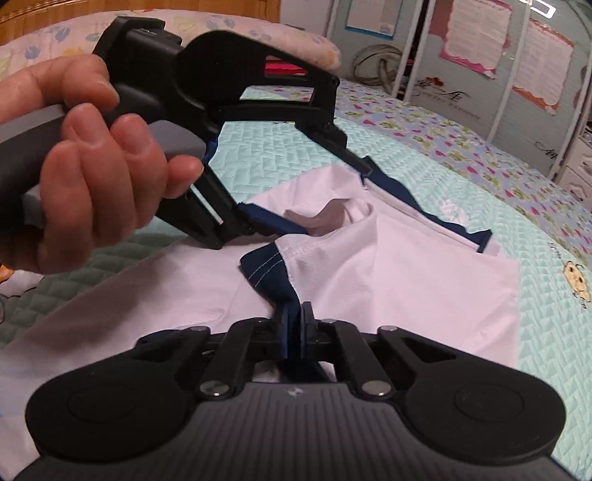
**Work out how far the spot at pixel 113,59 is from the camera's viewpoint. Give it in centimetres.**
Estimated at 9.0 cm.

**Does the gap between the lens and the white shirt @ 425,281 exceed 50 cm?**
no

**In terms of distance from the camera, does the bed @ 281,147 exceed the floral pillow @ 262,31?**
no

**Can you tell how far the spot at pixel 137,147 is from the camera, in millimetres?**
Close to 82 mm.

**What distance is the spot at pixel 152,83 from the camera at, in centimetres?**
I'd estimate 10.2 cm.

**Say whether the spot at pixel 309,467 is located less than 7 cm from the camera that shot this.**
yes

